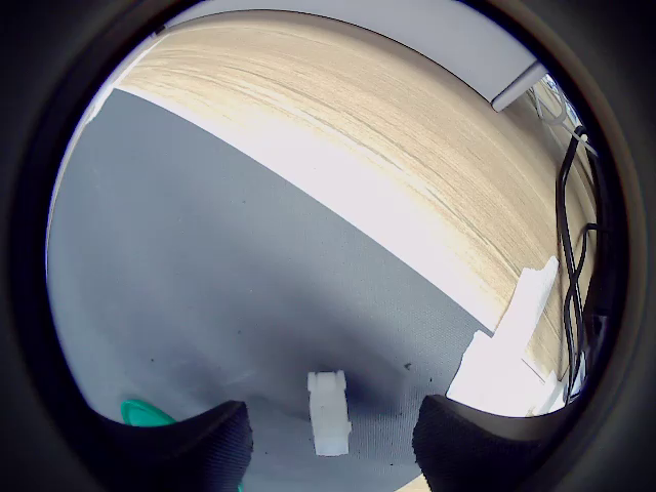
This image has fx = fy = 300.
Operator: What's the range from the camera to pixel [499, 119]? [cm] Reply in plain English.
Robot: Seen from the camera, pixel [499, 119] lies at a depth of 9.9 centimetres.
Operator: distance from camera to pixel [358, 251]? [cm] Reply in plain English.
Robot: Looking through the camera, pixel [358, 251] is about 9.3 centimetres away.
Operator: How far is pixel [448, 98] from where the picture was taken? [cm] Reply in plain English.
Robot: From where the picture was taken, pixel [448, 98] is about 9.8 centimetres away.
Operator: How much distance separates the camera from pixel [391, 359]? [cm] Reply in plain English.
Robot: The distance between the camera and pixel [391, 359] comes out to 9.2 centimetres.
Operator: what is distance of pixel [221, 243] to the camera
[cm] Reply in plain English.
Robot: The distance between the lens and pixel [221, 243] is 9.2 centimetres.
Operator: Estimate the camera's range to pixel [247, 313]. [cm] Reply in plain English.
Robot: Measured from the camera, pixel [247, 313] is 9.1 centimetres away.
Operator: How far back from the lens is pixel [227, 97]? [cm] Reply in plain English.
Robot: Pixel [227, 97] has a depth from the camera of 9.4 centimetres.
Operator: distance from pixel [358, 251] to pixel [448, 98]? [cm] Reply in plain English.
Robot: Measured in 3D, the distance from pixel [358, 251] to pixel [448, 98] is 8.1 centimetres.
